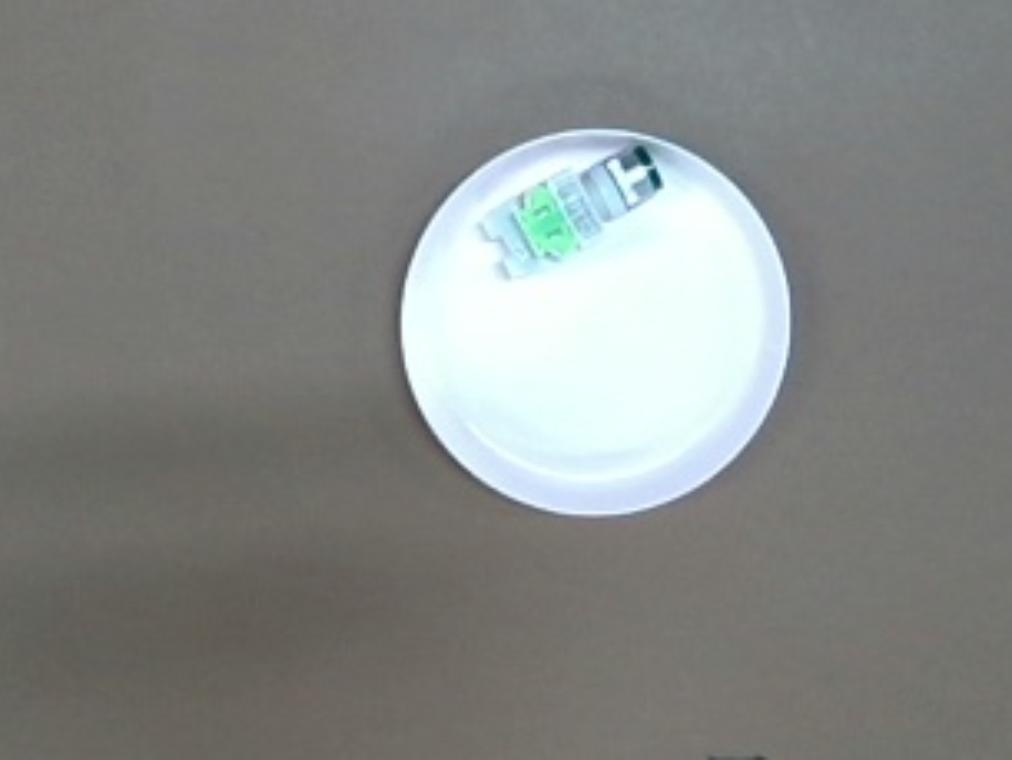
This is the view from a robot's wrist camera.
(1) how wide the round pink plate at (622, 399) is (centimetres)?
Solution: 18.8 centimetres
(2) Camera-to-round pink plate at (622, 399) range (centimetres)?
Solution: 63.1 centimetres
